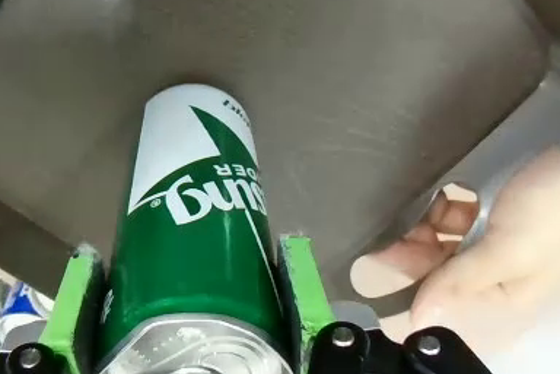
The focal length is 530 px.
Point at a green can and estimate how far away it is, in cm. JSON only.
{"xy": [193, 336], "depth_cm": 11.0}
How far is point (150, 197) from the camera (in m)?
0.148
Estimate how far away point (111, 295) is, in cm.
12.7
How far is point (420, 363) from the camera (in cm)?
9.3
